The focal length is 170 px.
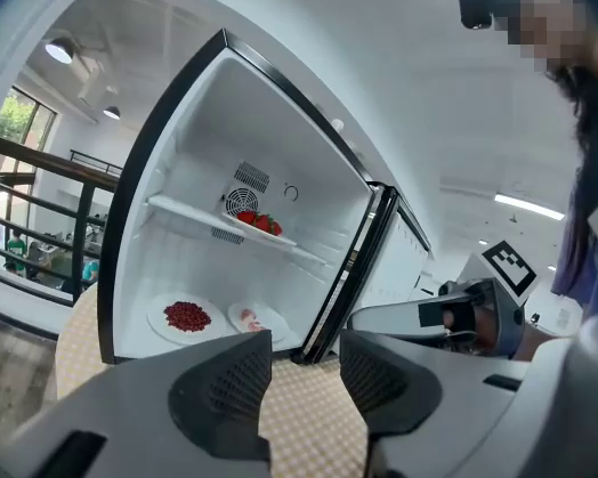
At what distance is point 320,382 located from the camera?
1.105 feet

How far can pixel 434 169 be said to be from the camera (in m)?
2.643

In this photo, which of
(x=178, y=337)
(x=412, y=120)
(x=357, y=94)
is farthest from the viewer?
(x=412, y=120)

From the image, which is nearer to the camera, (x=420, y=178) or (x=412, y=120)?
(x=412, y=120)

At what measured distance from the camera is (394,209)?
1.177 feet

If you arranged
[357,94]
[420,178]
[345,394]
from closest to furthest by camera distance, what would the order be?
[345,394], [357,94], [420,178]

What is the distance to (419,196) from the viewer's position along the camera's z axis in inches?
98.39

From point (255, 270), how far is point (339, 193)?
0.320 metres

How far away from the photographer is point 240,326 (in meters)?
0.337

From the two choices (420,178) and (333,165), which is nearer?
(333,165)

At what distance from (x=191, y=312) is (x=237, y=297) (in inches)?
6.83

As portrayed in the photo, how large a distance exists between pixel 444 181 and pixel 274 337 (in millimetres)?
4505

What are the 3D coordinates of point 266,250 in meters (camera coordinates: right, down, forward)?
(-0.096, 0.033, 0.501)

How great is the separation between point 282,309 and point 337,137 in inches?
17.25

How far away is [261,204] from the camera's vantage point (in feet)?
1.487

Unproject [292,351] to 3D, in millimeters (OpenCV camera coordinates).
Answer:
(-17, 281, 381)

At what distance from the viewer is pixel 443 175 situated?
9.542ft

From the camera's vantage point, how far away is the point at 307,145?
0.962ft

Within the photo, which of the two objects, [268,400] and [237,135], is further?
[237,135]

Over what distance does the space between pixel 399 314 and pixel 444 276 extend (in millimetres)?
6204

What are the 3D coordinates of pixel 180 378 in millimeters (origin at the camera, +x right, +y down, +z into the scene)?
(-39, 45, 40)

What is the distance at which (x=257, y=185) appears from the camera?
43.2cm

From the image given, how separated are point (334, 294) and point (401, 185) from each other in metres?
2.206
